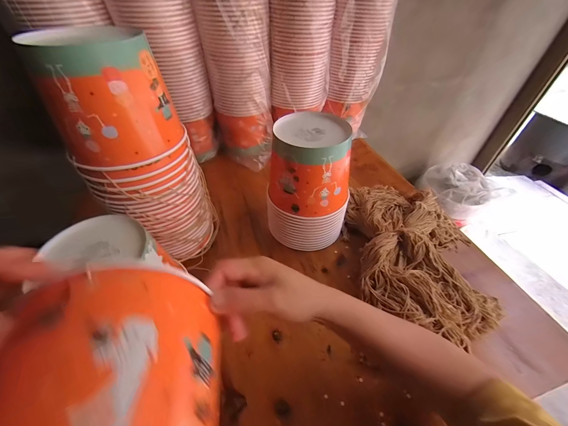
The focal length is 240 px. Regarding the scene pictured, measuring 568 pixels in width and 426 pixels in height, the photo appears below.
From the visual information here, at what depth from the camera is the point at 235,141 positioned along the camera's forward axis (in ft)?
2.351

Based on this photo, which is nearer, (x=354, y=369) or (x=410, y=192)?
(x=354, y=369)

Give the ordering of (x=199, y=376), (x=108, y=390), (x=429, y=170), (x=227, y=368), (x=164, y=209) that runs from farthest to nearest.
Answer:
1. (x=429, y=170)
2. (x=164, y=209)
3. (x=227, y=368)
4. (x=199, y=376)
5. (x=108, y=390)

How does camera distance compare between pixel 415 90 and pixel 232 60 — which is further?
pixel 415 90

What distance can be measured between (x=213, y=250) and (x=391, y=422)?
0.398 metres

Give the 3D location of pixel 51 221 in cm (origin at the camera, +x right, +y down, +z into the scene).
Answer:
(-79.4, 3.1, 83.2)

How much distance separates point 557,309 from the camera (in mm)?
1124

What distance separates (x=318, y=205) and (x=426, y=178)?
3.216ft

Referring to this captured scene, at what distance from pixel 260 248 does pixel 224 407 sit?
0.267 metres

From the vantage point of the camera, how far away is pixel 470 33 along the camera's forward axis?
88.1 cm

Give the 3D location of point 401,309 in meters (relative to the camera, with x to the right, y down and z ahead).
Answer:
(0.181, 0.149, 0.376)

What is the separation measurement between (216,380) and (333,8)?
74.2 centimetres

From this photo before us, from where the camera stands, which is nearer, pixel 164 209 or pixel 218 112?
pixel 164 209

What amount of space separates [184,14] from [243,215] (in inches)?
17.20

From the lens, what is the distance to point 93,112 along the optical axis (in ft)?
0.928

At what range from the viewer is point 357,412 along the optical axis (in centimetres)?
32.8

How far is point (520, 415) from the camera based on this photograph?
223 mm

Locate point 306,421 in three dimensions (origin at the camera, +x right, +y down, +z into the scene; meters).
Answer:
(0.030, 0.275, 0.321)

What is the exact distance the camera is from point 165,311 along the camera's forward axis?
168 millimetres

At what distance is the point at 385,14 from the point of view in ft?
1.960

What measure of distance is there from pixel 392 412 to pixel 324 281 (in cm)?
20.3

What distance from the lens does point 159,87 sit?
1.074ft

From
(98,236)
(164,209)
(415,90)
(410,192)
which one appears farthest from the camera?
(415,90)
